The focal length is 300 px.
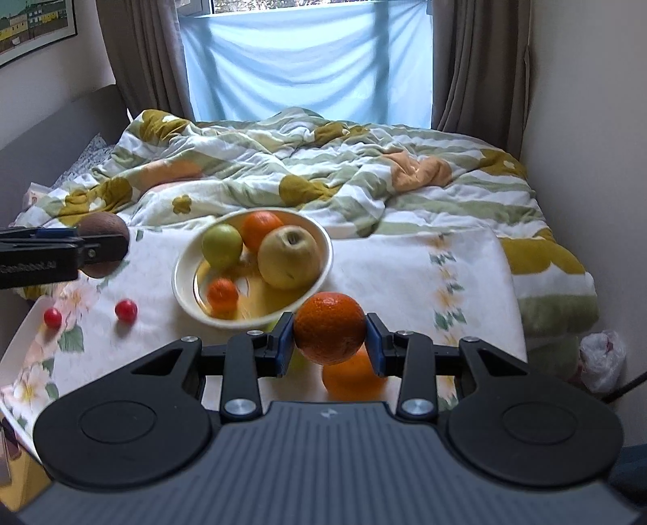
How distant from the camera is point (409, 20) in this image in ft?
3.504

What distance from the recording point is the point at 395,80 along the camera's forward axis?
4.234ft

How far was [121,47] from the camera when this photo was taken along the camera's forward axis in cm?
107.6

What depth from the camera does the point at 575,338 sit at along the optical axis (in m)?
0.425

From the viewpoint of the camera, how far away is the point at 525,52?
82.7 cm

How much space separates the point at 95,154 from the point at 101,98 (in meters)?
0.399

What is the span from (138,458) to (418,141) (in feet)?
3.929

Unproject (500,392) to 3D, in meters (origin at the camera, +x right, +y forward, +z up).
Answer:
(0.040, 0.056, -0.034)

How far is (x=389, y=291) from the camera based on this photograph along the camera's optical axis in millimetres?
342

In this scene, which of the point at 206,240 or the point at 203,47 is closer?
the point at 206,240

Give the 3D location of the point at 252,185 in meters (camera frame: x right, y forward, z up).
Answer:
(-0.210, 0.822, 0.179)

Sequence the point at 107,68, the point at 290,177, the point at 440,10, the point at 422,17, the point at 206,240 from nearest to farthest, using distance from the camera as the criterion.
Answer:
the point at 206,240 < the point at 290,177 < the point at 440,10 < the point at 422,17 < the point at 107,68

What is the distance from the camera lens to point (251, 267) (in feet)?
1.223

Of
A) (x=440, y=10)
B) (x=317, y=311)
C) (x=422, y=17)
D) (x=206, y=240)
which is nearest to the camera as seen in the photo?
(x=317, y=311)

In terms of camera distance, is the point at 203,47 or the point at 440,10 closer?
the point at 440,10

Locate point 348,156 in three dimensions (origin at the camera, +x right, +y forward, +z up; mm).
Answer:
(72, 988, 311)

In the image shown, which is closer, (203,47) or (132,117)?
(203,47)

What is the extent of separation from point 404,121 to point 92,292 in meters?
1.489

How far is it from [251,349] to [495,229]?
74.6 centimetres

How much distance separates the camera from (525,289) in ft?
1.473

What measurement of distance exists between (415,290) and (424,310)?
0.029 metres

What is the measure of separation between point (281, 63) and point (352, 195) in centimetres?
105.0

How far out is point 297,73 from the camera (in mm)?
1335
